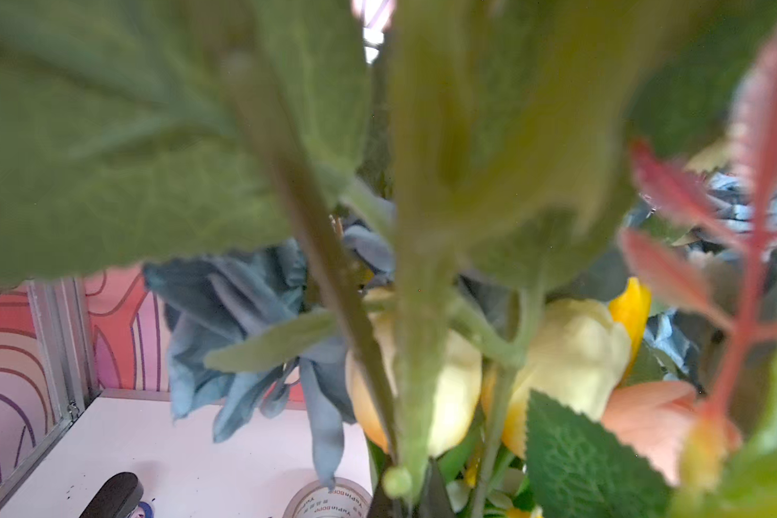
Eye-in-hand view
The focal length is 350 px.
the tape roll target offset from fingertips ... 87 millimetres left; 302 millimetres down; 171 millimetres forward
